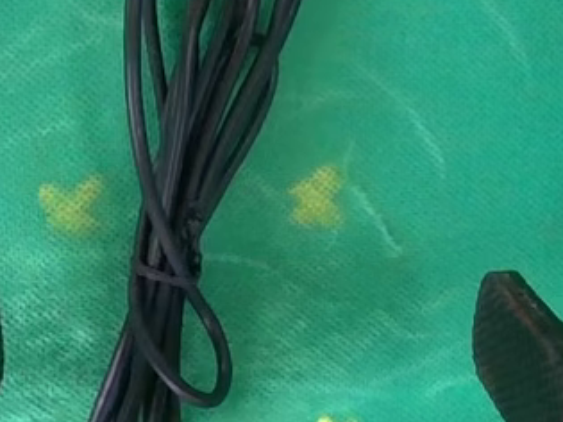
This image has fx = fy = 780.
The real-world distance between the spot at [431, 4] and the spot at [111, 319] is approximately 4 inches.
The real-world distance between the spot at [97, 235] and the spot at [29, 333] is approximately 1 inch.
The real-world distance between the spot at [487, 163] and the spot at [192, 84] is approximately 3 inches.
Looking through the camera, the spot at [111, 319] is about 7 inches away.
The z-distance from the camera to the spot at [29, 333] is 7 inches.
